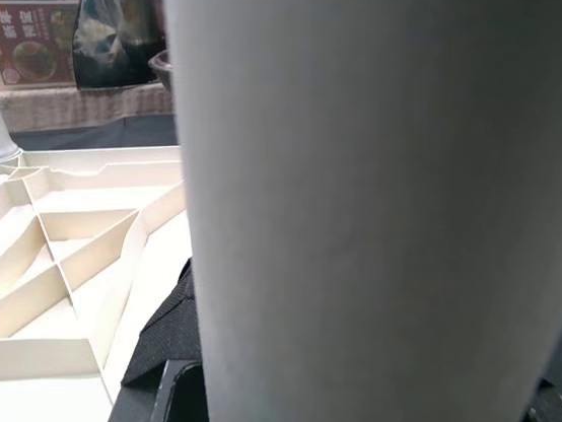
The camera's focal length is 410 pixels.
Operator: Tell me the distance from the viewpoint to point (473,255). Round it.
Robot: 2 in
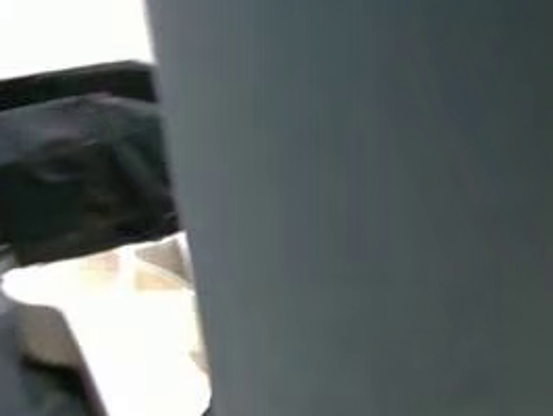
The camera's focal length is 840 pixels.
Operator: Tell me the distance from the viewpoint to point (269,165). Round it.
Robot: 2 in
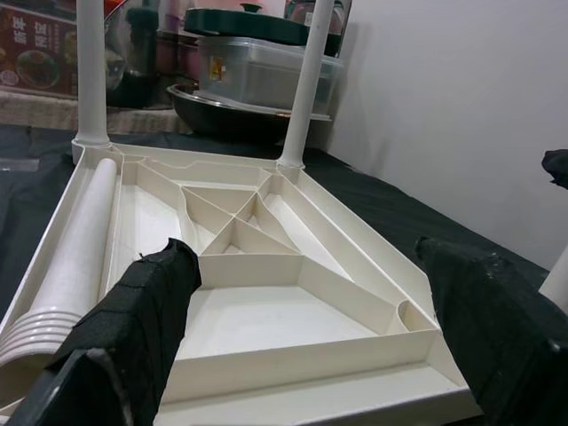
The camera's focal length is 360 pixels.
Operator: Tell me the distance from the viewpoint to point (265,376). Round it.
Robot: 7 in
